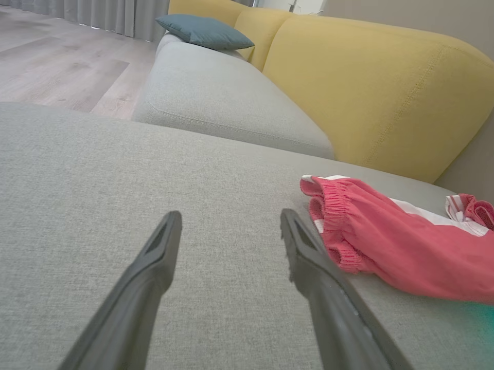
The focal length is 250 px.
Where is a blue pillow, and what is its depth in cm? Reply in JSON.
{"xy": [203, 31], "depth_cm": 145.7}
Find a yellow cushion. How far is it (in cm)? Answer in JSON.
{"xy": [392, 85], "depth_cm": 61.9}
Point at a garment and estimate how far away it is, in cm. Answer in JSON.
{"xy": [441, 258], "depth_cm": 22.7}
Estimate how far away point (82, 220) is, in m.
0.211
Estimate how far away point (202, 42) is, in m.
1.447
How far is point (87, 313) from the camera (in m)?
0.159
